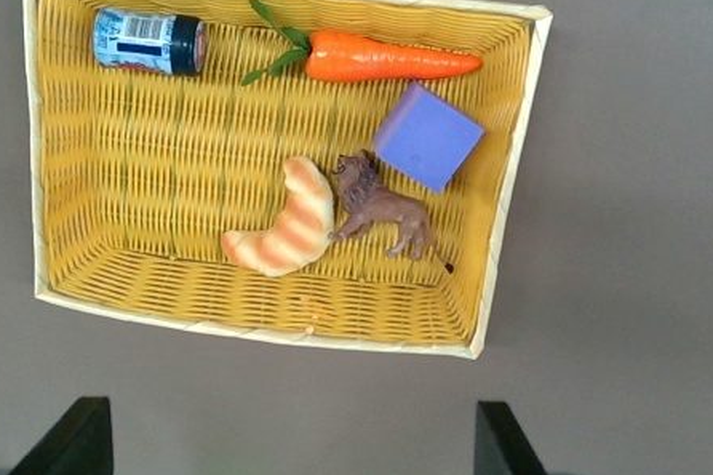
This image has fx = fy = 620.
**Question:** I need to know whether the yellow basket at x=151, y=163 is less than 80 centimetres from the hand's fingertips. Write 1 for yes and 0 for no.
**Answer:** 1

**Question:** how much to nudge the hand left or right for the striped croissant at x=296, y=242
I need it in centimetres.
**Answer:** Left: 2.4 centimetres.

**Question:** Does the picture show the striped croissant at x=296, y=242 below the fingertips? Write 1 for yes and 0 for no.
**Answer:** 0.

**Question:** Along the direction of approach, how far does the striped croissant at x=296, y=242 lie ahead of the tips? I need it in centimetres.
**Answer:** 36.1 centimetres.

